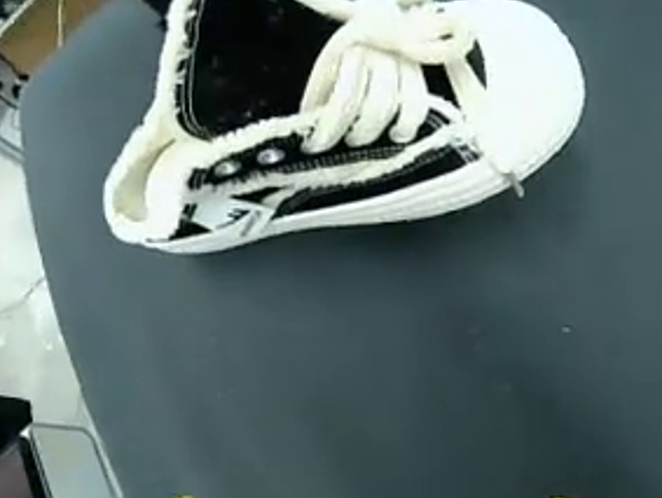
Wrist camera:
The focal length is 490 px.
- Which one is deeper in the image, the spot at pixel (352, 340) or the spot at pixel (258, 71)? Tell me briefly.
- Farther: the spot at pixel (352, 340)
- Can you tell if the spot at pixel (33, 426) is closer to the camera than the spot at pixel (270, 265)?
- No.
- How far away from the viewer does the spot at pixel (232, 368) sit? Tell me briefly.
- Roughly 0.314 m from the viewpoint.
- dist the spot at pixel (295, 342) to the spot at pixel (33, 426)? Tell me briefly.
- 0.981 m
- Work out how far the spot at pixel (438, 220) is from the camera's viewpoint. Tell me briefly.
- Roughly 0.307 m from the viewpoint.
- Does the gap between the lens and the spot at pixel (295, 342) exceed 0.4 m?
- No.
- I need the actual distance from the spot at pixel (270, 265) to the spot at pixel (438, 220), not the on-screen one. Answer in a sentence.
- It comes to 0.116 m.
